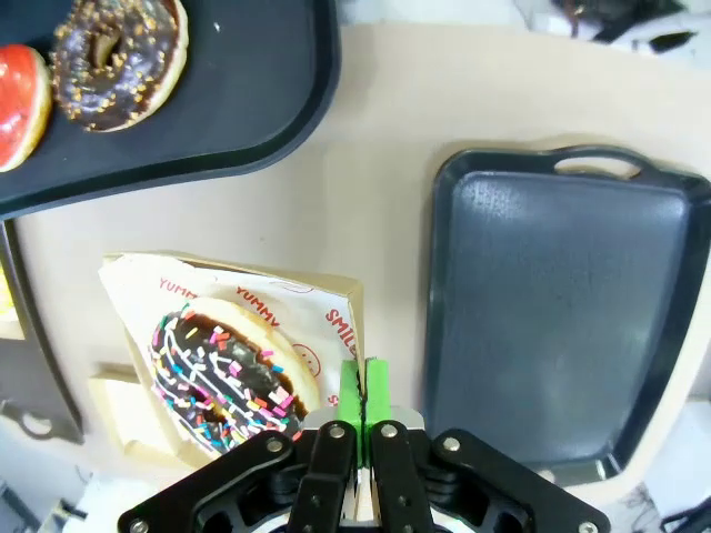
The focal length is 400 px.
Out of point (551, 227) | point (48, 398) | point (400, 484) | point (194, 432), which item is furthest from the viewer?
point (48, 398)

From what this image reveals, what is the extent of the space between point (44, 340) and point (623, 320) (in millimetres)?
703

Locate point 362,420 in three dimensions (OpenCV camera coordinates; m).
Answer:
(0.001, 0.043, 0.115)

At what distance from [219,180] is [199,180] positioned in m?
0.02

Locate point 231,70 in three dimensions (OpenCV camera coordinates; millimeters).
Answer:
(-104, -165, 284)

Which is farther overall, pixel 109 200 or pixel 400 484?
pixel 109 200

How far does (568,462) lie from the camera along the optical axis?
0.43m

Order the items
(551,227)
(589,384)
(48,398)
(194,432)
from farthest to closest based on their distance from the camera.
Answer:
1. (48,398)
2. (589,384)
3. (551,227)
4. (194,432)

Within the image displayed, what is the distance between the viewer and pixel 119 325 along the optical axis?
39.9 cm

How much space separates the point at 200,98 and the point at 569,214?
32.7 cm

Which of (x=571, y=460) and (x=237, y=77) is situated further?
(x=571, y=460)

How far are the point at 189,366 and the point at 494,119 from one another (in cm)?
27.1

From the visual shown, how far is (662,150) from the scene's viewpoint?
0.28 m

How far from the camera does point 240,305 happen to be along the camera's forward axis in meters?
0.14

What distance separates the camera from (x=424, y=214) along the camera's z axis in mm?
321

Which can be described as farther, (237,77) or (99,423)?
(99,423)

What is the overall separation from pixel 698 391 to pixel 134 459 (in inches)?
87.46

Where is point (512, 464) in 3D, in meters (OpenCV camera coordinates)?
(0.036, 0.045, 0.085)

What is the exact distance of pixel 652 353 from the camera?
0.36 m

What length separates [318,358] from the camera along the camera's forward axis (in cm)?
14.5

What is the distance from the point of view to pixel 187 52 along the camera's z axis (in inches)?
10.90

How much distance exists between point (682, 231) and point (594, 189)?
0.12 m

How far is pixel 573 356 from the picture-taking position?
14.40 inches
